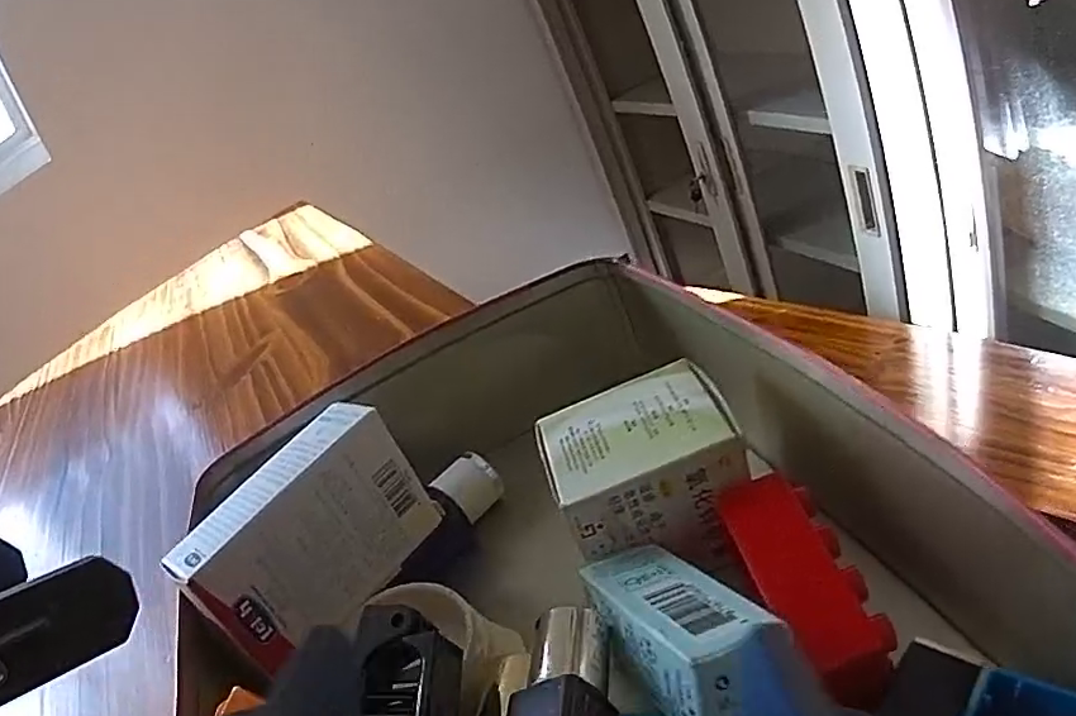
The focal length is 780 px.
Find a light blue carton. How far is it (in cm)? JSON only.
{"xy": [680, 647], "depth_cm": 15.5}
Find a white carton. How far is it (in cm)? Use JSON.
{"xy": [306, 539], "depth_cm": 21.3}
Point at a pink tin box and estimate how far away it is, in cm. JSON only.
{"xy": [1003, 514], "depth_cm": 14.0}
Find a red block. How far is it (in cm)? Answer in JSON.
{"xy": [800, 577], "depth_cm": 17.1}
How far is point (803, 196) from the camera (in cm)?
120.6
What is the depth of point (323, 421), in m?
0.233
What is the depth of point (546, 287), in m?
0.292
